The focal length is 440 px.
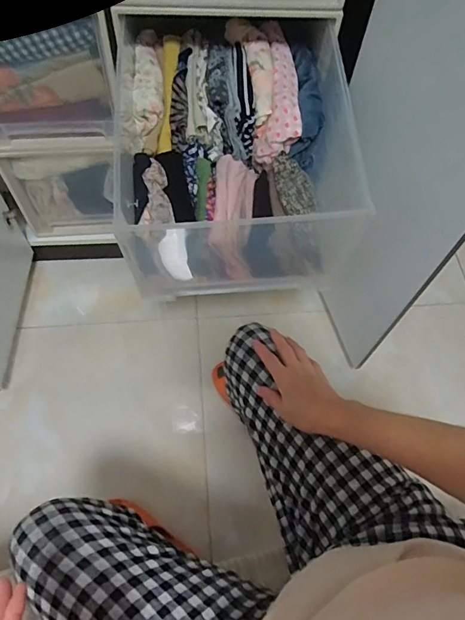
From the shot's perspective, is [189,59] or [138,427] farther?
[138,427]

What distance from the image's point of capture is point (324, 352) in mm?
1144

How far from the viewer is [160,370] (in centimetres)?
111.3

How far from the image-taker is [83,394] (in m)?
1.076

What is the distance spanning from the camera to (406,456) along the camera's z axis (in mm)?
449

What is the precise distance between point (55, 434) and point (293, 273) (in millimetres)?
665

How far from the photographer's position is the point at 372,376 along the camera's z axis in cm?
112.4

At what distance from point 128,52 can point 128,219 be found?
349mm

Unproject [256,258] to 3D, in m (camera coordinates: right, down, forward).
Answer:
(0.042, -0.090, 0.775)

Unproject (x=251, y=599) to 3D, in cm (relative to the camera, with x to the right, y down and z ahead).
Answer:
(2.2, 33.1, 50.8)

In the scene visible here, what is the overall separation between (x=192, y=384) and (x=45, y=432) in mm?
356

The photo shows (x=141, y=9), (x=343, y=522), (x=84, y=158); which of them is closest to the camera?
(x=343, y=522)

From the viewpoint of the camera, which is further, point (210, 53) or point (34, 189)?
point (34, 189)

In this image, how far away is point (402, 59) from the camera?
2.492 feet

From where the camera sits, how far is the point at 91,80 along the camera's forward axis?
0.822 meters

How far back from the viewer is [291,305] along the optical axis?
4.005 feet

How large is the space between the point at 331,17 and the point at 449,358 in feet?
2.787

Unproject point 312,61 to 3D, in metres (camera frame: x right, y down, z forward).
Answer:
(0.149, -0.465, 0.832)

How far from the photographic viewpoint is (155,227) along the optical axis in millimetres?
711

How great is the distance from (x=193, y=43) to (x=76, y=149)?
1.090ft

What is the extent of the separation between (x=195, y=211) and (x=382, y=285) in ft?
1.650

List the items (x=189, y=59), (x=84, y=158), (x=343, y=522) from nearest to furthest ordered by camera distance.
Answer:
1. (x=343, y=522)
2. (x=189, y=59)
3. (x=84, y=158)
